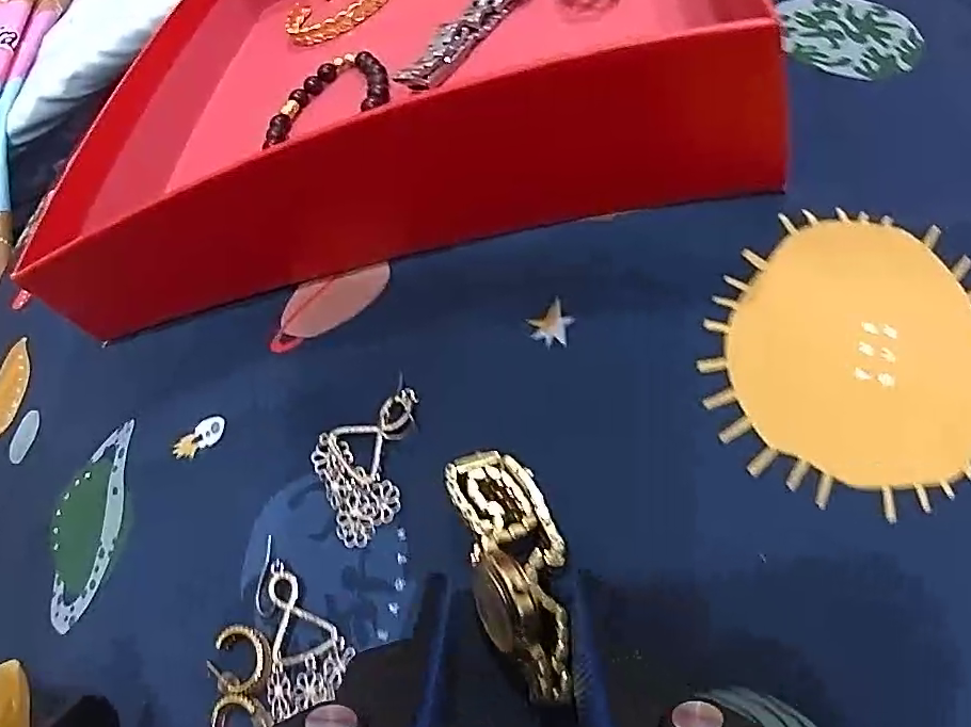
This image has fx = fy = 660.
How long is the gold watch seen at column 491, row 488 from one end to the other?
5.2 cm
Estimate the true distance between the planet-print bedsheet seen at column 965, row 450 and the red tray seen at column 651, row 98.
9.5 cm
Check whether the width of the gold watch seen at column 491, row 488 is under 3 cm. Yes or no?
yes
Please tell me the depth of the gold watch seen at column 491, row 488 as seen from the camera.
13.1 cm
